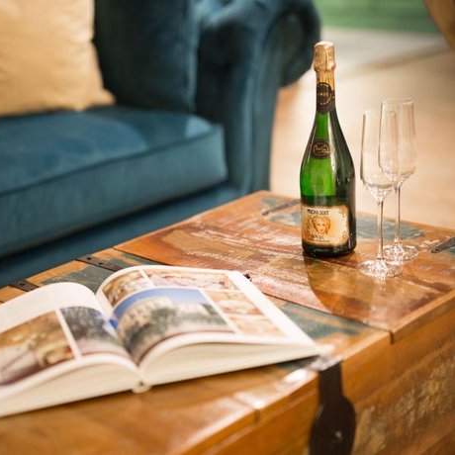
In camera coordinates, the book page located at (190, 310) has a depth of 167 centimetres.
Of the two, the champagne bottle located at (327, 172) and the open book, the one nearest the camera is the open book.
As far as I can tell, the tall wine glass located at (376, 184) is 187 centimetres from the camera.
Depth-wise, of the dark metal strap located at (100, 263) and the point at (64, 391), the nearer is the point at (64, 391).
The estimated distance from the book page located at (190, 310) to the tall wine glass located at (376, 184) is 37 centimetres.
In the real scene, the dark metal strap located at (100, 263) and the open book located at (108, 340) are separated by 34 centimetres, point to point.
